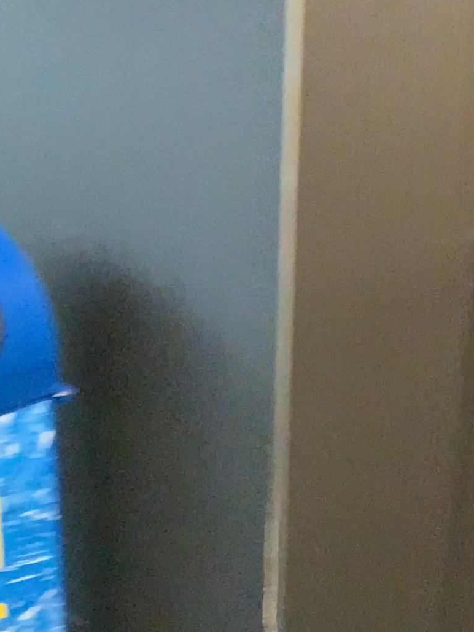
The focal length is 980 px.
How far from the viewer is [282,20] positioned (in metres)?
1.20

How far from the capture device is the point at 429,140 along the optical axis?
1.45 m

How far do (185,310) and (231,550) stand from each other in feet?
1.22

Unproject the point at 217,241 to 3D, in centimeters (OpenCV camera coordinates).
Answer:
(-3, -10, 135)

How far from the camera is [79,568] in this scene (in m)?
1.77

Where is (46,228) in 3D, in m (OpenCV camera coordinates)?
(-0.31, -0.14, 1.61)

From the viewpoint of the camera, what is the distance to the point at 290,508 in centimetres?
138

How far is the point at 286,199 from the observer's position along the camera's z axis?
124 centimetres

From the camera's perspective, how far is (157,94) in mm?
1375

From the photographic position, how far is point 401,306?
58.6 inches

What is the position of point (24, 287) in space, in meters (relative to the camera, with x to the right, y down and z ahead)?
(-0.30, -0.04, 1.38)

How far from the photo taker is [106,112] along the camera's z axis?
4.77 feet

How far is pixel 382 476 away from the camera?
1554 millimetres
